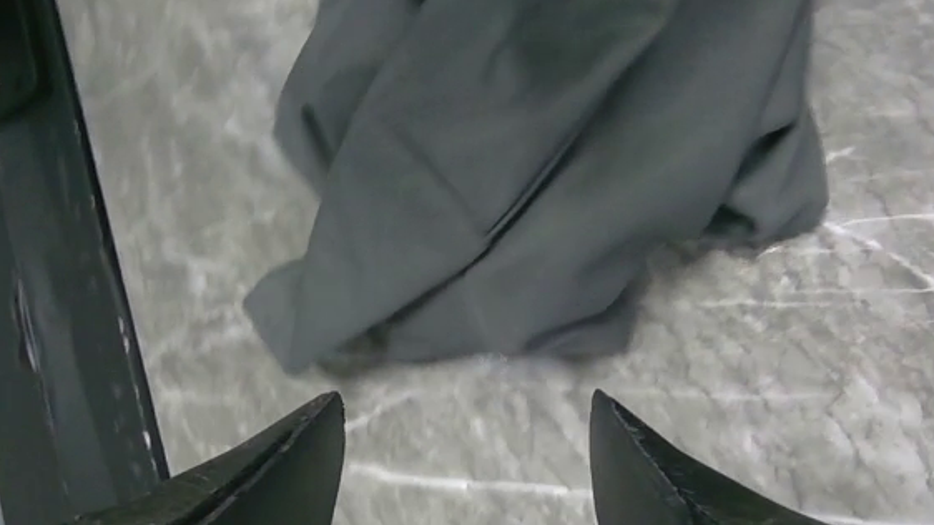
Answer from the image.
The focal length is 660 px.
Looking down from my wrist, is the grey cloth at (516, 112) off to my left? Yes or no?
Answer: no
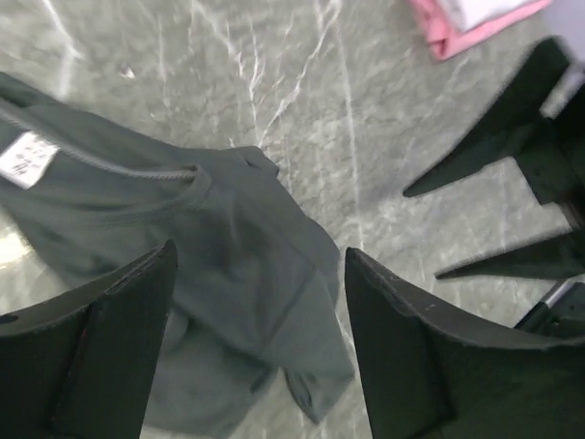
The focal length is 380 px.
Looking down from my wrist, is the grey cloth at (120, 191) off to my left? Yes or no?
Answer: yes
